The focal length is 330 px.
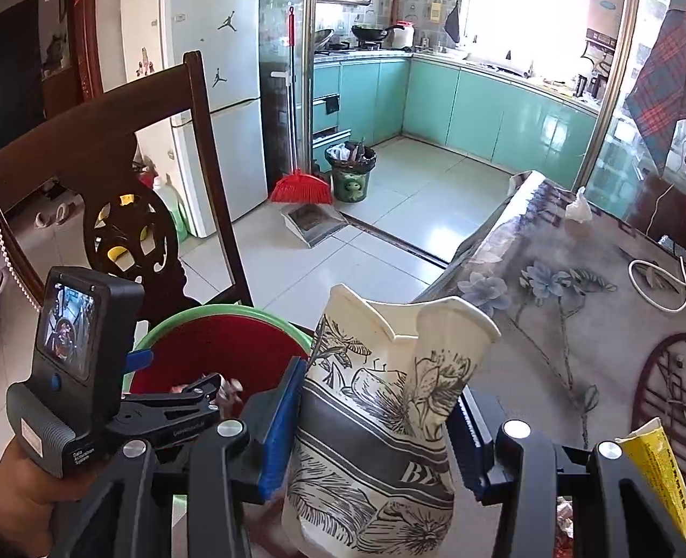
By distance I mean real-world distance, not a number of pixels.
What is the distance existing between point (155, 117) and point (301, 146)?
3.936 ft

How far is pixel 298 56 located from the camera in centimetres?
122.9

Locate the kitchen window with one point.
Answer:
[532, 2]

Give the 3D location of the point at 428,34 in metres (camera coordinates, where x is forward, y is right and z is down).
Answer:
(2.375, 0.729, -2.271)

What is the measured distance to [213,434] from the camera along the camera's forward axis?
74mm

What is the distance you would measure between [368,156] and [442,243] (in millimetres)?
644

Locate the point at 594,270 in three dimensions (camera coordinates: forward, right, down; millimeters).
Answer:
(343, 328, -13)

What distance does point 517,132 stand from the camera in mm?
2047

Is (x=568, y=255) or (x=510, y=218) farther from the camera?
(x=510, y=218)

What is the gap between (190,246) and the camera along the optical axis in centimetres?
155.6

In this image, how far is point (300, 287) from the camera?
1362 mm

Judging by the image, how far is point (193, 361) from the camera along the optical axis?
15.77 inches

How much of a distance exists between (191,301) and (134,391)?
0.290 meters

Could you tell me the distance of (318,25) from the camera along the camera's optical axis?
1.982 meters

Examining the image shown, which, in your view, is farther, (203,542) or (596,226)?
(596,226)

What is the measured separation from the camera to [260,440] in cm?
7.6

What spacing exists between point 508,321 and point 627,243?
0.344 metres

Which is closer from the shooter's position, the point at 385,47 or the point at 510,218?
the point at 510,218
